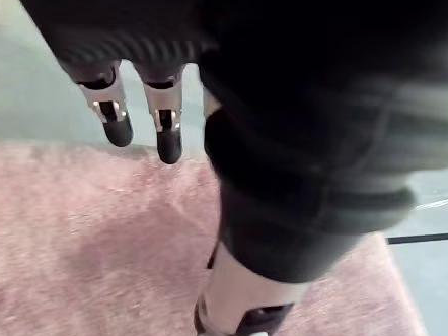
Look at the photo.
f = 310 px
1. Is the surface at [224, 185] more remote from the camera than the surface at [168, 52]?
No.
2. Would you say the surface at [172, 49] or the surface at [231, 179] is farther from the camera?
surface at [172, 49]
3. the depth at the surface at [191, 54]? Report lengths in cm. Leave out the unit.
8.7
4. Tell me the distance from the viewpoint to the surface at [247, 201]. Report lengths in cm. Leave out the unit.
6.6
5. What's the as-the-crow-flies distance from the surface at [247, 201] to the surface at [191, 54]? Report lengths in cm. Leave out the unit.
4.6
